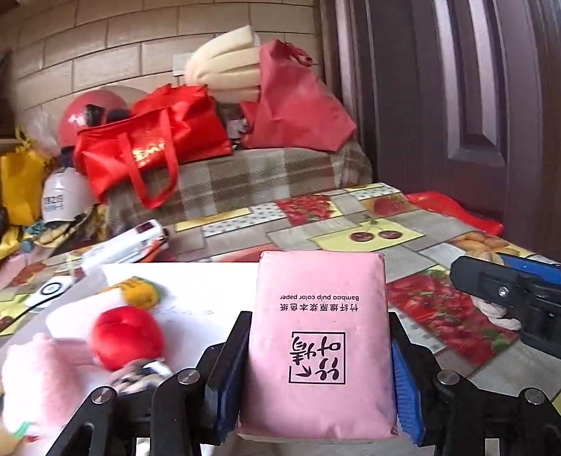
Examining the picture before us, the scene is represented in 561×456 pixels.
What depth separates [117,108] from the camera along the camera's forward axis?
0.77 meters

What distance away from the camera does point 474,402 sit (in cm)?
5.6

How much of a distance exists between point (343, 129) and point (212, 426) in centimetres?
79.2

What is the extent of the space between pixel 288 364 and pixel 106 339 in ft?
0.62

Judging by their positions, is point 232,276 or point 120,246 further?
point 120,246

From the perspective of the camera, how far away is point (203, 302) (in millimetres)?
334

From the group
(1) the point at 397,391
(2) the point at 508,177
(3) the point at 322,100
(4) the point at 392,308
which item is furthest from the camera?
(3) the point at 322,100

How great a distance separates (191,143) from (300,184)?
0.30 metres

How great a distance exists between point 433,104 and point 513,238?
0.47m

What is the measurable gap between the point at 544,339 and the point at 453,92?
0.88m

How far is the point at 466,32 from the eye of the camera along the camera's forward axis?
0.60 m

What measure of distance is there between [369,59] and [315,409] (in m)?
0.94

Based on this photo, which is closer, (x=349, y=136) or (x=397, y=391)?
(x=397, y=391)

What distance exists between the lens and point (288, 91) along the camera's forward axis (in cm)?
76.5

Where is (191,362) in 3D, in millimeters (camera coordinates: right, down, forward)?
(-80, 114, 238)

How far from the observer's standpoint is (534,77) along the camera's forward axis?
437mm

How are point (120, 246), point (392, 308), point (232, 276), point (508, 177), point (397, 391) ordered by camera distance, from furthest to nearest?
1. point (508, 177)
2. point (120, 246)
3. point (232, 276)
4. point (392, 308)
5. point (397, 391)

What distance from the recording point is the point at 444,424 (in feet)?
0.18

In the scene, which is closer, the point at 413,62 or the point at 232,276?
the point at 232,276

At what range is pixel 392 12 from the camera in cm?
74.6

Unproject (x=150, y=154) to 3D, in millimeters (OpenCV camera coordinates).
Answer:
(-317, -178, 675)

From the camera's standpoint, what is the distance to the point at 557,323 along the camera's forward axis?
0.06 metres

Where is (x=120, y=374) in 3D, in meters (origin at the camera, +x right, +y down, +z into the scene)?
(-0.104, 0.089, 0.157)
